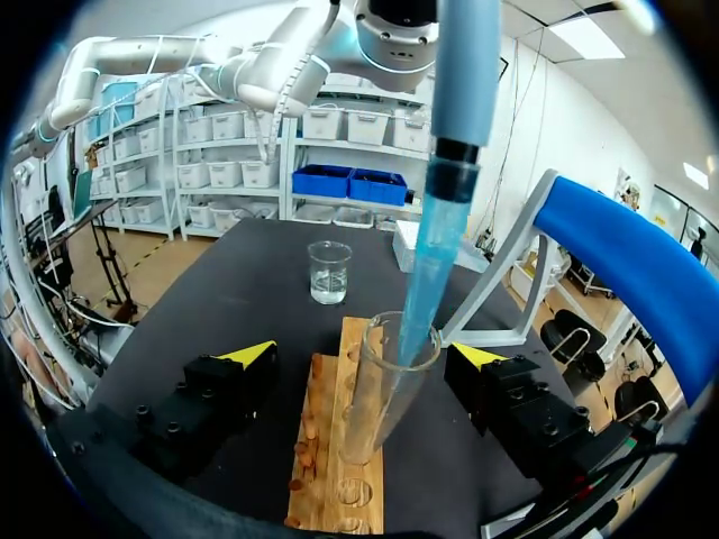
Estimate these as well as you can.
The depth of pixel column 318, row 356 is twenty-six centimetres.
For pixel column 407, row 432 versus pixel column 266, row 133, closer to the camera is pixel column 407, row 432.
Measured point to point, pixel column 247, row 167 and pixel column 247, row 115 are forty-four centimetres apart.
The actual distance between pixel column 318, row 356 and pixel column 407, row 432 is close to fourteen centimetres.
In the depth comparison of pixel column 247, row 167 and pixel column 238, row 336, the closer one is pixel column 238, row 336.
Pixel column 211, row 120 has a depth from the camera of one hundred forty-four centimetres.
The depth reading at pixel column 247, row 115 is one hundred forty centimetres.
